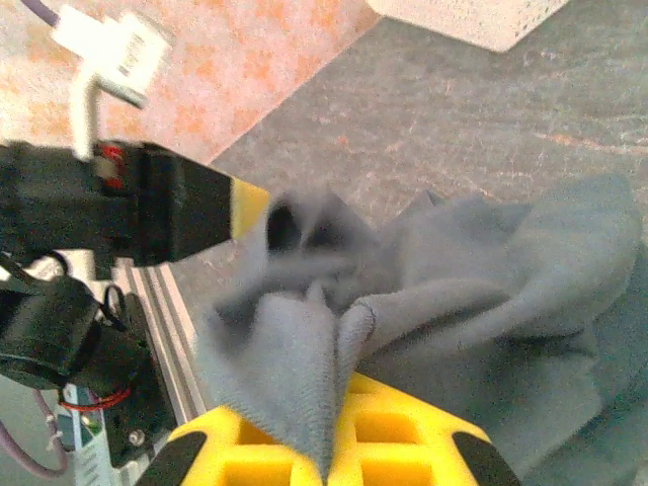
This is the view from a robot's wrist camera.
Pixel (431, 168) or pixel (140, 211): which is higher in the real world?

It's pixel (140, 211).

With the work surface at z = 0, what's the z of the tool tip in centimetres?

The drop is 21.7 cm.

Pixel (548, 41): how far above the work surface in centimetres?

Its height is 0.0 cm.

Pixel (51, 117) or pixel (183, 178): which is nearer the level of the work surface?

It's pixel (51, 117).

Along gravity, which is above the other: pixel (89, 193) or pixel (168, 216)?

Pixel (89, 193) is higher.

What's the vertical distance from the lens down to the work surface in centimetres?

The camera is at 30.4 cm.

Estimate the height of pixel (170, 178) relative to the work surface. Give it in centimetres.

It's 20.5 cm up.

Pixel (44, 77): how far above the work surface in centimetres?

Its height is 19.7 cm.

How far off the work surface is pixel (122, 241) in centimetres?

Its height is 19.8 cm.

